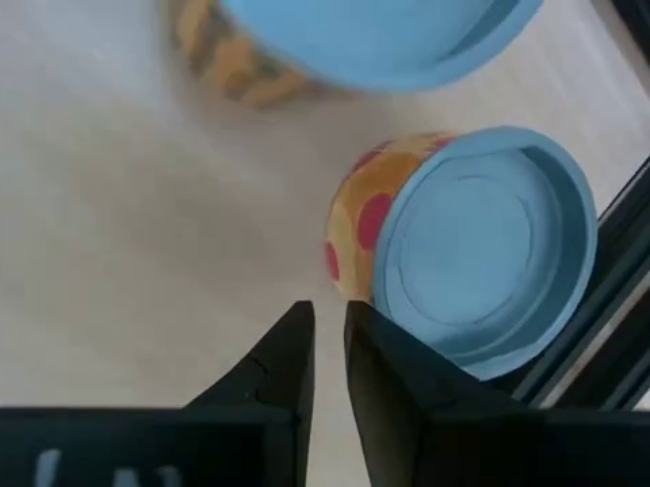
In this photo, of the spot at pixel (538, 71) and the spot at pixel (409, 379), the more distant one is the spot at pixel (538, 71).
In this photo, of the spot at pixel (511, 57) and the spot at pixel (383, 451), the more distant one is the spot at pixel (511, 57).
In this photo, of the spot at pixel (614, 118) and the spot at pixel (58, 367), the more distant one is the spot at pixel (614, 118).
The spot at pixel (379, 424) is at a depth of 80 mm.
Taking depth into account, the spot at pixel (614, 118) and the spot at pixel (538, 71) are 53 mm apart.
